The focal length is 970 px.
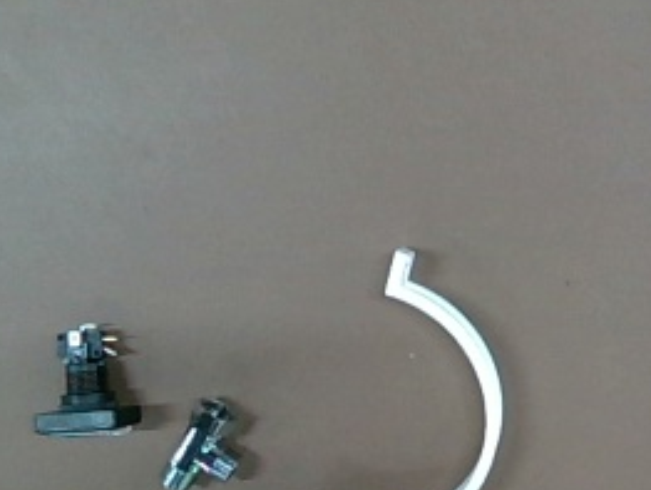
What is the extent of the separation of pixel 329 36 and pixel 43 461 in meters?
0.312

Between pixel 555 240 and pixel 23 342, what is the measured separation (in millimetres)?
325

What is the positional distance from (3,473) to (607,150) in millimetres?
417

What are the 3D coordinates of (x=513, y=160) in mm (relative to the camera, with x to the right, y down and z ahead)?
(104, -47, 533)

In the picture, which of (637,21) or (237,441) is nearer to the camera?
(637,21)

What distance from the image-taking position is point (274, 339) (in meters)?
0.578

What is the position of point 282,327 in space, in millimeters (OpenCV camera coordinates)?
(-24, 49, 576)

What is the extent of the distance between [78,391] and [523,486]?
0.266 metres

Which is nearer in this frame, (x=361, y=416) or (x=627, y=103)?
(x=627, y=103)

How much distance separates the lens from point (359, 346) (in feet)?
1.856

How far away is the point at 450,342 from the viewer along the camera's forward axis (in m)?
0.551

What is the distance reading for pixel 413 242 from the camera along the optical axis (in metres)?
0.552

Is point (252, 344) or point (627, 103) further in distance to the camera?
point (252, 344)

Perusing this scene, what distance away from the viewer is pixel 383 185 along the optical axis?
0.553 meters

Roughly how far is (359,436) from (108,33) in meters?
0.269

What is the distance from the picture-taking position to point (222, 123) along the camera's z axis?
0.573 metres

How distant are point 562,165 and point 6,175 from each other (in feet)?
1.061

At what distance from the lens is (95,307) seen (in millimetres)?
604

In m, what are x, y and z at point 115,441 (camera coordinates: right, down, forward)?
(-0.125, 0.121, 0.610)

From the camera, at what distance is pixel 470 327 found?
53.9cm

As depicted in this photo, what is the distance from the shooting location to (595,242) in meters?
0.525
